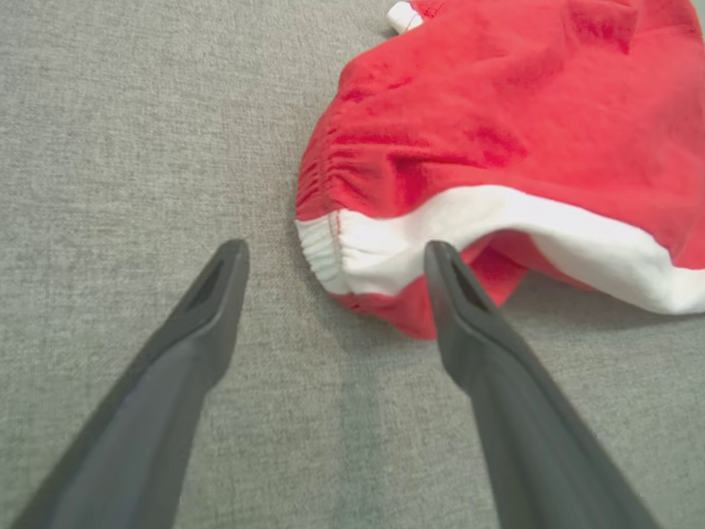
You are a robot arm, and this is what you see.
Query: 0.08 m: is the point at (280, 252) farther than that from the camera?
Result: Yep
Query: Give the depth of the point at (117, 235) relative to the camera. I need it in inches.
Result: 4.4 in
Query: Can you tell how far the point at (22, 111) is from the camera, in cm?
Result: 11.2 cm
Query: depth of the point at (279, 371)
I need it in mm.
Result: 118 mm
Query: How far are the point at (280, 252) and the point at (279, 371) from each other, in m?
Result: 0.034 m
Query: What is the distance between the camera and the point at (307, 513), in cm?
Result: 11.0 cm
